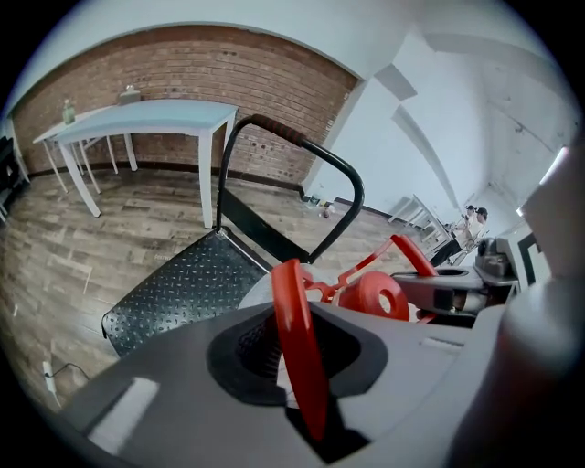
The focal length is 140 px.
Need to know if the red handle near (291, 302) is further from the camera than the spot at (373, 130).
no
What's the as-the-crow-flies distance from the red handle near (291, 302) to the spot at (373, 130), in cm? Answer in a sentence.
It's about 161cm.
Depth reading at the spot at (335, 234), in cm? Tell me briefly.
About 39cm from the camera.
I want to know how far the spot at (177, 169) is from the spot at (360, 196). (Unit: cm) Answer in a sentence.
The distance is about 171cm.
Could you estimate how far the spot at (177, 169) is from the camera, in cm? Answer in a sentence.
That's 114cm.
